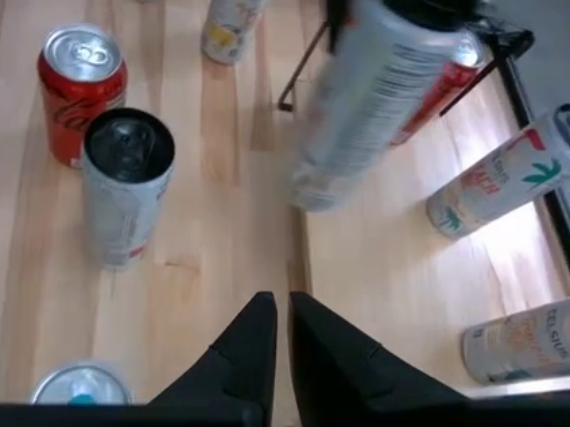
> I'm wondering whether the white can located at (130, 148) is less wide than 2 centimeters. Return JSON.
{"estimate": false}
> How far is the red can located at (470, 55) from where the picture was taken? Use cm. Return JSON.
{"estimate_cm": 39.3}
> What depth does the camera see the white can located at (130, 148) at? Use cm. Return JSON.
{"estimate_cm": 26.5}
